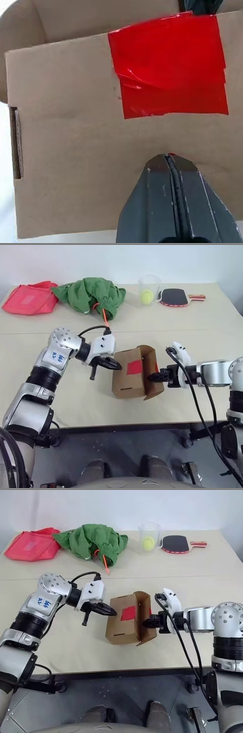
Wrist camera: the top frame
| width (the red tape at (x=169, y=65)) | 47 mm. |
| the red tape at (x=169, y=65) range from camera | 105 mm. |
